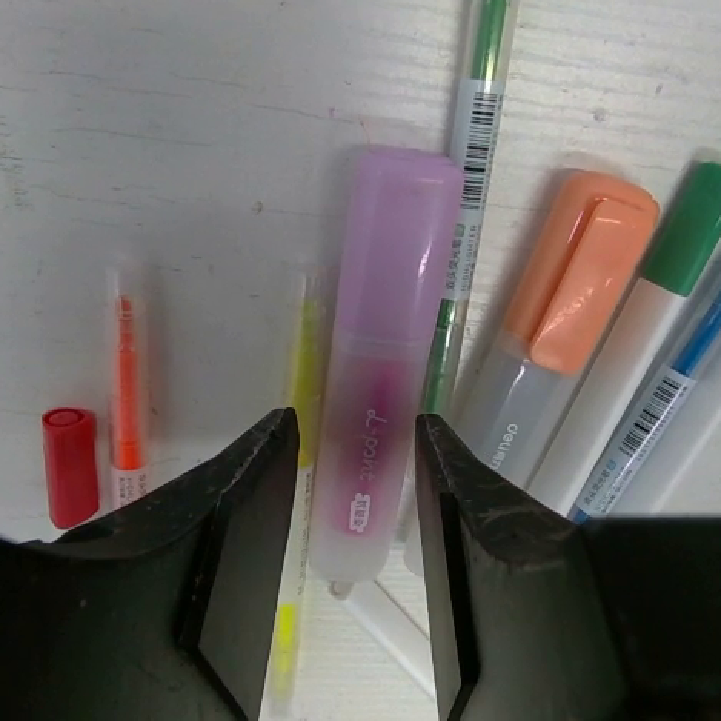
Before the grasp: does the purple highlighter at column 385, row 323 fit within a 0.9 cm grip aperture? No.
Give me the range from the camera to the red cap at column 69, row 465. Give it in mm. Around 156 mm.
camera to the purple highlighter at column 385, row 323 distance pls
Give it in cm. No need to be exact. Around 14 cm.
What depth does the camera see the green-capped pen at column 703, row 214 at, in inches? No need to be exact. Around 6 in.
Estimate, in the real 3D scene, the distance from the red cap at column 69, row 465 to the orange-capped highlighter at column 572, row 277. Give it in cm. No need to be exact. Around 13 cm.
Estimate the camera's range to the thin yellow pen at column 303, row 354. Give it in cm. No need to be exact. Around 15 cm.
